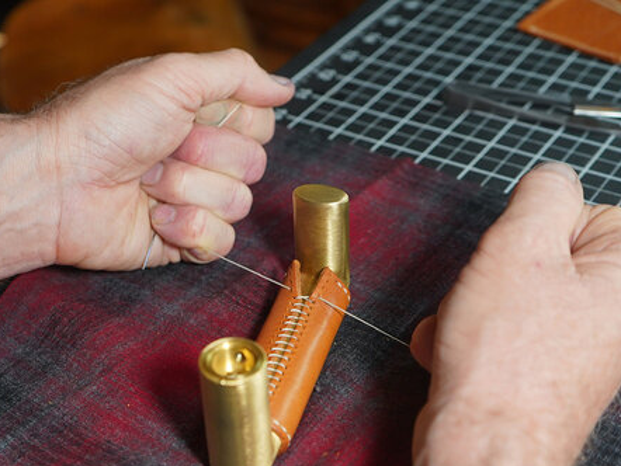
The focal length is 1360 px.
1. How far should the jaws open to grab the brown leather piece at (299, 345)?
Approx. 0.027 m
